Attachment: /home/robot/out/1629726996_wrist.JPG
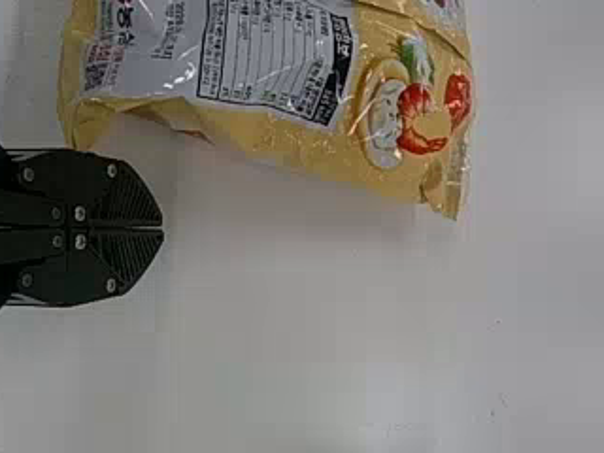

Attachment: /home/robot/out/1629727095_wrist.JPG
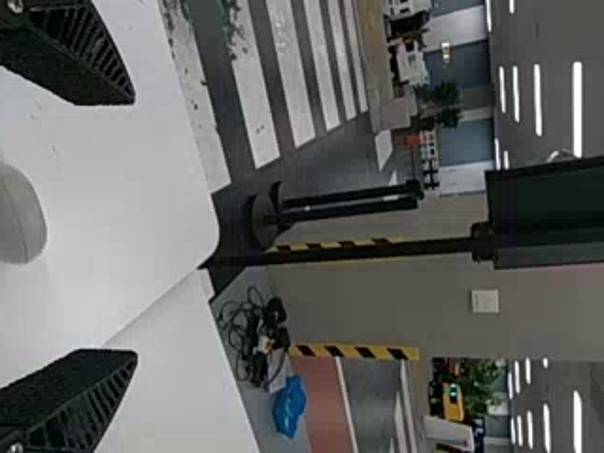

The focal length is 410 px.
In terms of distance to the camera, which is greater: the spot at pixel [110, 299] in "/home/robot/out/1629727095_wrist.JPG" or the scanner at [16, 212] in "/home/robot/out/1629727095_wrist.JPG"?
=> I think the spot at pixel [110, 299] in "/home/robot/out/1629727095_wrist.JPG".
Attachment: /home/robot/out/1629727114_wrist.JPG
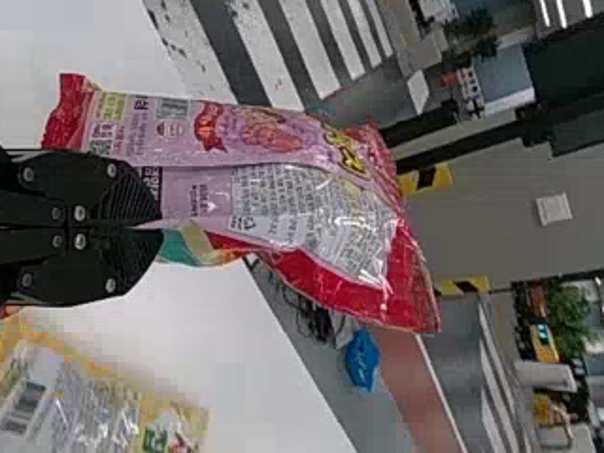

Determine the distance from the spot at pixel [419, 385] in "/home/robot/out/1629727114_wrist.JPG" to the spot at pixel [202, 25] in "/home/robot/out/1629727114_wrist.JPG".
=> Best guess: 292.2 centimeters.
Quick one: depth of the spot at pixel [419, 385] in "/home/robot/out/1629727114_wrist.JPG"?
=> I'd say 323.6 centimeters.
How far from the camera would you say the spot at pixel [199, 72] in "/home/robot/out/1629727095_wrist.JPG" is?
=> Around 192.1 centimeters.
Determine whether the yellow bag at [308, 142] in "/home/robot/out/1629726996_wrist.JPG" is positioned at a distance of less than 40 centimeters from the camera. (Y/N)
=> Y
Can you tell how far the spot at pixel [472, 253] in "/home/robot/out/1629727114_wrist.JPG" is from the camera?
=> I'd say 211.3 centimeters.
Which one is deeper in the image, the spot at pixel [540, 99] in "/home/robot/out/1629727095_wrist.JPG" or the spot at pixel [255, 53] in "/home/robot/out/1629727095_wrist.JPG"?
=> Looks like the spot at pixel [540, 99] in "/home/robot/out/1629727095_wrist.JPG".
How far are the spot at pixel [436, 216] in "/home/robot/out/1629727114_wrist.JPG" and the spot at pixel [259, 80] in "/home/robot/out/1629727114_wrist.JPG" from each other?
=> I'd say 119.9 centimeters.
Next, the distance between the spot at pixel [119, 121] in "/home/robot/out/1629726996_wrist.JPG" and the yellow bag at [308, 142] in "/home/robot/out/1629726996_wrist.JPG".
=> About 9.7 centimeters.
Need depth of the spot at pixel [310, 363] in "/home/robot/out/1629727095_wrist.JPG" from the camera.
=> I'd say 297.7 centimeters.
